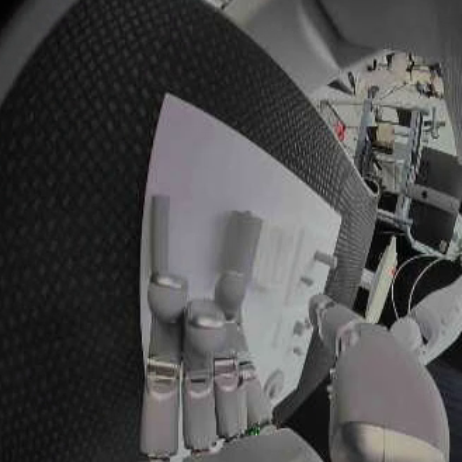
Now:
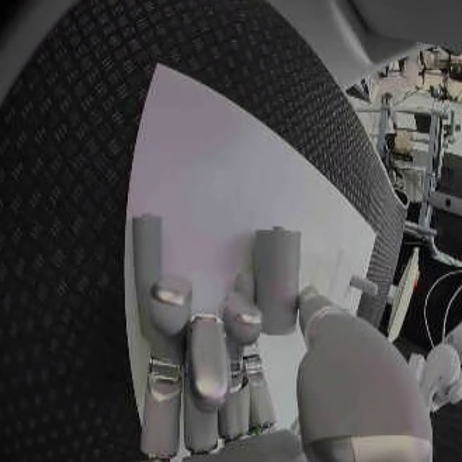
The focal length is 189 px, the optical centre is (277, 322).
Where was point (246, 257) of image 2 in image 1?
[224, 232]
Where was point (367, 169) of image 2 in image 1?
[333, 163]
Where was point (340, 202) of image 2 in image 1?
[304, 191]
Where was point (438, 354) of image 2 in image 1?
[401, 325]
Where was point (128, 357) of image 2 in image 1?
[136, 302]
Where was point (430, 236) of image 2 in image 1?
[406, 226]
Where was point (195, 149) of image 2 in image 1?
[189, 155]
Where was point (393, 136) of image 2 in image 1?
[375, 129]
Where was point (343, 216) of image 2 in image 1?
[307, 203]
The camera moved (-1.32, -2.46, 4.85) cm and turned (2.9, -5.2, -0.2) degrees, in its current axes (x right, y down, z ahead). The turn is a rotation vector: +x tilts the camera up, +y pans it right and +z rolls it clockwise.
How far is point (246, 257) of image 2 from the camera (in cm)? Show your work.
In image 1: (224, 232)
Lens distortion: too large to triangulate
Estimated depth ≈ 13.6 cm
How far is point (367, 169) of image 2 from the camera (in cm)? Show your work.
In image 1: (333, 163)
Lens distortion: too large to triangulate
Estimated depth ≈ 23.9 cm
